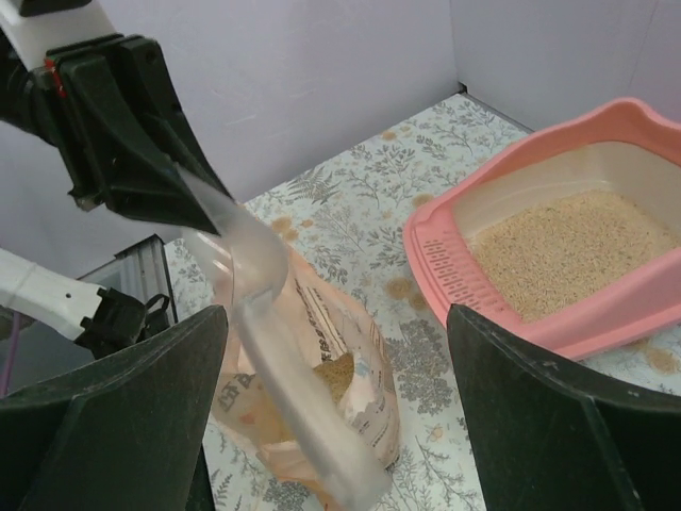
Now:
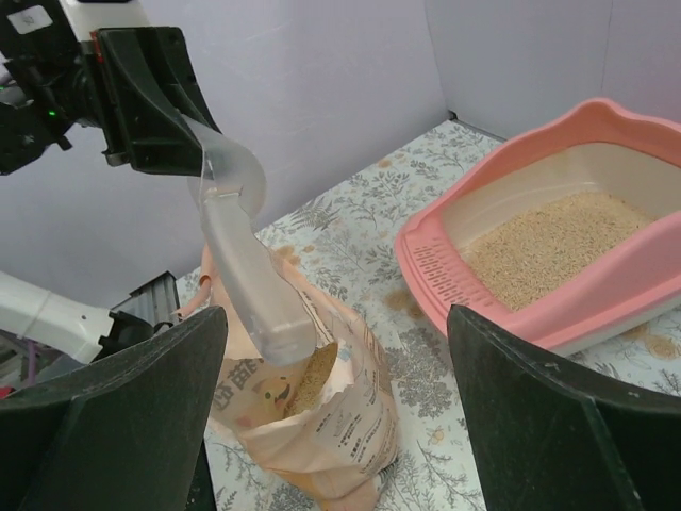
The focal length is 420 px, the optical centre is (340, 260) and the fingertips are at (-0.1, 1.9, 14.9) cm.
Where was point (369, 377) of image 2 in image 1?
[376, 378]
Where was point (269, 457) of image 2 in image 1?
[284, 469]
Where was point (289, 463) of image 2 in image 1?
[301, 472]
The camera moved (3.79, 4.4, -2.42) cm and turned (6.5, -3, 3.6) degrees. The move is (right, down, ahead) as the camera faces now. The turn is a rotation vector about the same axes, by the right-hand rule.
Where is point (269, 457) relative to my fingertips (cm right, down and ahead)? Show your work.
Same point in image 1: (284, 469)
Lens distortion: small
Corrected for the turn = (284, 469) rotated by (-6.5, 3, -3.6) degrees = (319, 534)
Disparity in y = 534 - 457 = 77 px
Pixels from centre = 534 - 260 = 274 px
Depth = (focal length * move down - pixels from centre * move ahead) / disparity = (420 * 4.4 - 274 * (-2.42)) / 77 = (1848 - (-663.08)) / 77 = 2511.08 / 77 = 32.6 cm
Right of the camera = (x - centre x) * depth / focal length = (269 - 340) * 32.6 / 420 = -5.5 cm
Down from the camera = (y - centre y) * depth / focal length = (457 - 260) * 32.6 / 420 = 15.3 cm
Offset = (right, down, depth) - fingertips = (-5.5, 15.3, 32.6) - (-0.1, 1.9, 14.9) = (-5.4, 13.4, 17.7) cm
Would the fingertips close on that exact spot? no
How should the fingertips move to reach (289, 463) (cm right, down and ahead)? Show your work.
Same point in image 1: (301, 472)
Lens distortion: small
Corrected for the turn = (301, 472) rotated by (-6.5, 3, -3.6) degrees = (337, 536)
Disparity in y = 536 - 463 = 73 px
Pixels from centre = 536 - 260 = 276 px
Depth = (focal length * move down - pixels from centre * move ahead) / disparity = (420 * 4.4 - 276 * (-2.42)) / 73 = (1848 - (-667.92)) / 73 = 2515.92 / 73 = 34.5 cm
Right of the camera ~ -4.2 cm
Down from the camera ~ 16.9 cm
Offset = (right, down, depth) - fingertips = (-4.2, 16.9, 34.5) - (-0.1, 1.9, 14.9) = (-4.1, 15.0, 19.6) cm
Would the fingertips close on that exact spot? no
